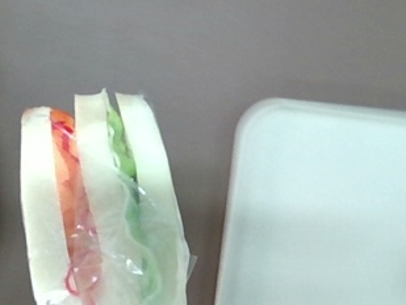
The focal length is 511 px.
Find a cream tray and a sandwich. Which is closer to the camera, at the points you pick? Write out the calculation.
Cream tray: pixel (359, 265), depth ≈ 44.1 cm
Sandwich: pixel (103, 251), depth ≈ 13.9 cm
Depths: 13.9 < 44.1
Answer: sandwich
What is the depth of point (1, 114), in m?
0.424
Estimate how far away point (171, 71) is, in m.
0.420
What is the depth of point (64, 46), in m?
0.417
